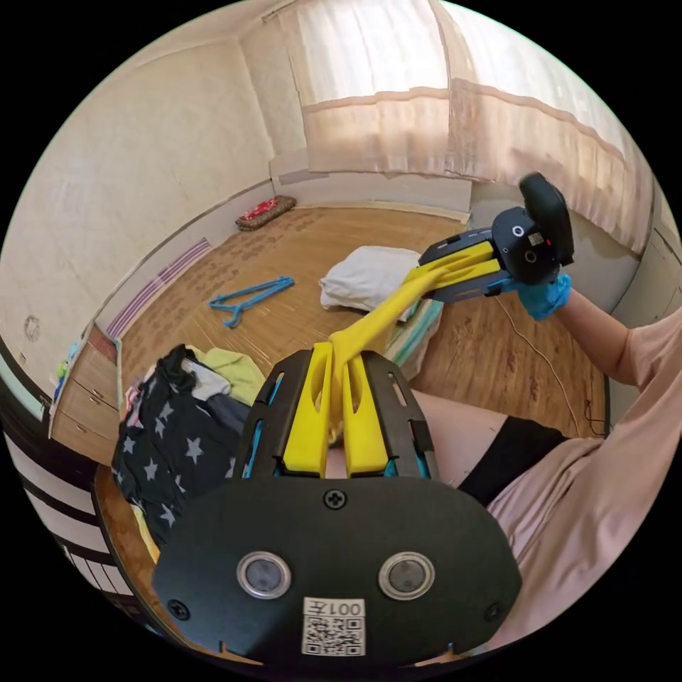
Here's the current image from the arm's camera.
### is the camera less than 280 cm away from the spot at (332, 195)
Yep

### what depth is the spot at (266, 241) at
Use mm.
About 1360 mm

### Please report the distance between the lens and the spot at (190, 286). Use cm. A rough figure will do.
About 125 cm

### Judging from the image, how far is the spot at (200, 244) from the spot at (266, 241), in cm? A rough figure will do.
About 87 cm

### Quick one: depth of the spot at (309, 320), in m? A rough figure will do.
About 0.72 m

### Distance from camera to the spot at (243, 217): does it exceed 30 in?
Yep

